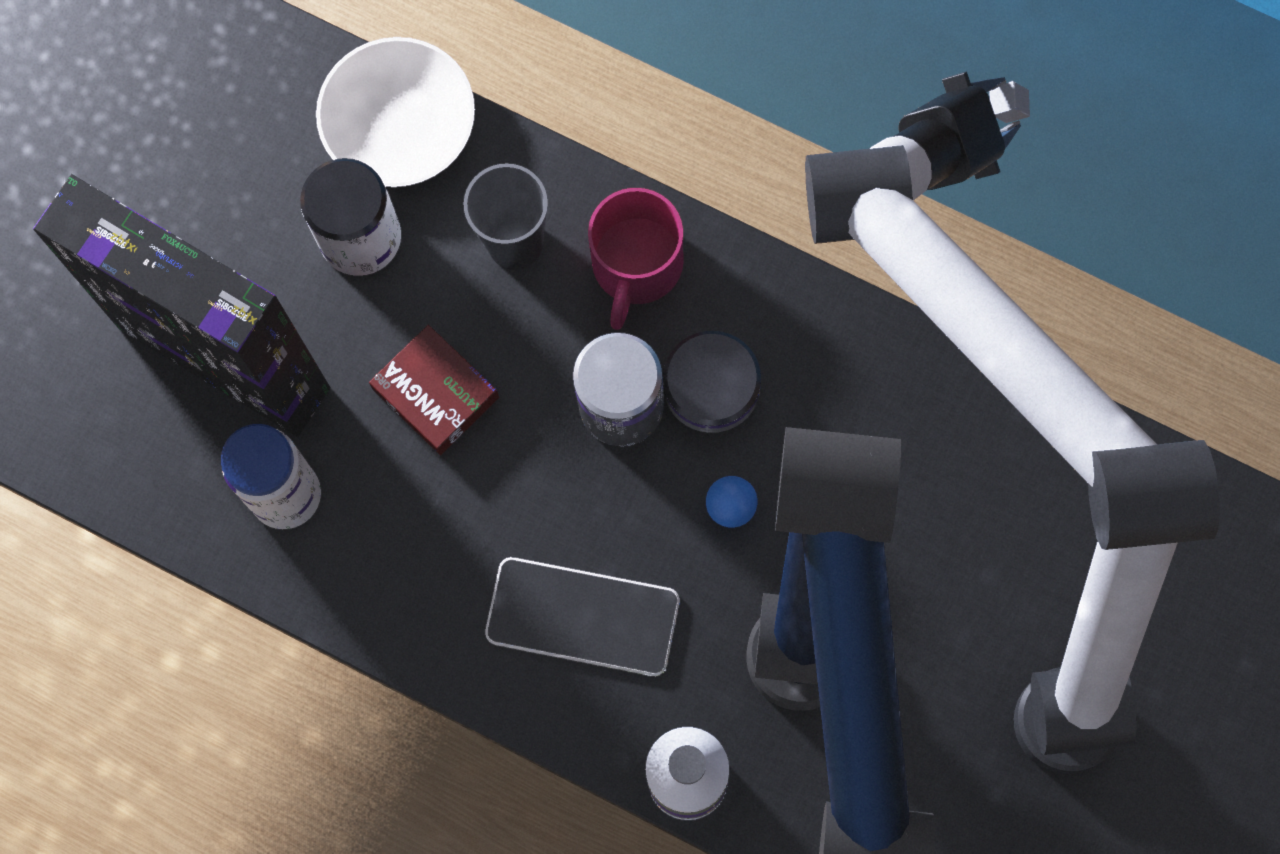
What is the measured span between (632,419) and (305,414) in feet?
0.97

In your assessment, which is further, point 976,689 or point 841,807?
point 976,689

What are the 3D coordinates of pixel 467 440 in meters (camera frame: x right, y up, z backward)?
(-0.151, -0.012, -2.109)

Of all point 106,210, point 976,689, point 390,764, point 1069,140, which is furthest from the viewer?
point 390,764

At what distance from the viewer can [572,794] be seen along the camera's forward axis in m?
2.65

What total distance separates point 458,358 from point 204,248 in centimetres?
25.9

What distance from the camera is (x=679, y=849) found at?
2.63 meters

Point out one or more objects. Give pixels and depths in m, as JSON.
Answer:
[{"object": "bottle", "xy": [687, 773], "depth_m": 1.900}, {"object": "bowl", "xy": [396, 109], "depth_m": 2.178}]

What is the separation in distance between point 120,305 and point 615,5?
0.92 m

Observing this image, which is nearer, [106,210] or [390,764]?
[106,210]

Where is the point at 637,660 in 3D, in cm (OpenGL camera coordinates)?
(-0.2, -19.9, -205.2)

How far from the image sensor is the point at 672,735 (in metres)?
1.94

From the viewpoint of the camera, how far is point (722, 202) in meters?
2.80

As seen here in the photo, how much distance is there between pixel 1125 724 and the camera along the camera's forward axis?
191.4cm

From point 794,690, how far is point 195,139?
735 mm

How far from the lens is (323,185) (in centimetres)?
205.1

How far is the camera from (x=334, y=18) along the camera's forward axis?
112.78 inches

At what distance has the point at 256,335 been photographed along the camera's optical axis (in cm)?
185.5
